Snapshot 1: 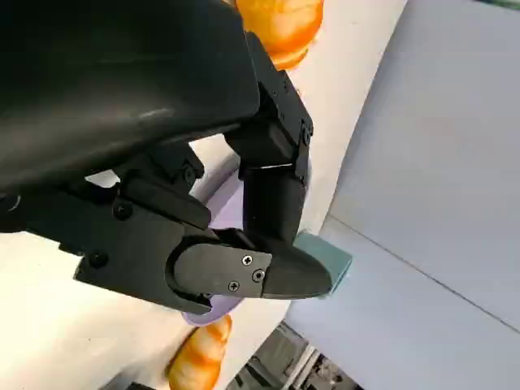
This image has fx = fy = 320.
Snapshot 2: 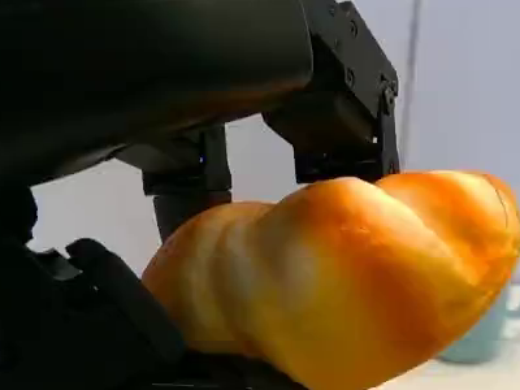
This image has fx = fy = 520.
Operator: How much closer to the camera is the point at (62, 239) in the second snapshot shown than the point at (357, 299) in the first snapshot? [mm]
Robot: 157
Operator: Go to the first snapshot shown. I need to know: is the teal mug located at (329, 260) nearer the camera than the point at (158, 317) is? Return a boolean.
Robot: false
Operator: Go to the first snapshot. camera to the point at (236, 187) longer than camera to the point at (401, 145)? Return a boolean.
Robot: false
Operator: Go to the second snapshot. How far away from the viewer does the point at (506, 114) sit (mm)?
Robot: 418
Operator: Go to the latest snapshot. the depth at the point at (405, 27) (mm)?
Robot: 405
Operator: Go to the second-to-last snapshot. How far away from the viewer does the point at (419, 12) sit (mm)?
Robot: 419
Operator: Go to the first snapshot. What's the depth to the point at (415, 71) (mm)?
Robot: 442
